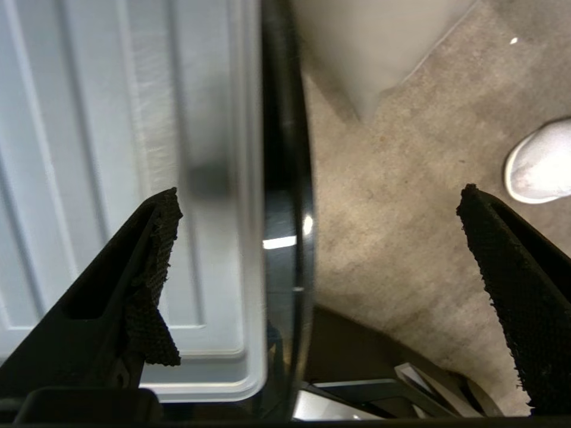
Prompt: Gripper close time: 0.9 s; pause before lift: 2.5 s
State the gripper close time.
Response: 0.9 s

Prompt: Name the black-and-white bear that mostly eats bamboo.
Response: Giant panda

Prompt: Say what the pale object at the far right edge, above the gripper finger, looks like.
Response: It looks like the toe of a white shoe.

Prompt: Seen from the camera, which is farther off, the ribbed lid near (51, 179) or the white shoe near (568, 157)?
Response: white shoe

Prompt: closest to cam between point (432, 353) and point (381, 197)?
Response: point (381, 197)

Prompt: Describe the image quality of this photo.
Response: The photo is somewhat soft and grainy, with dim, uneven lighting.

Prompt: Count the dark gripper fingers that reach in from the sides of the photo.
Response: Two

Prompt: Looking at this photo, is point (506, 34) farther from the camera than point (444, 334)?
Response: No.

Prompt: How far does the camera sit from point (416, 87) in centimetres?
Response: 52.5

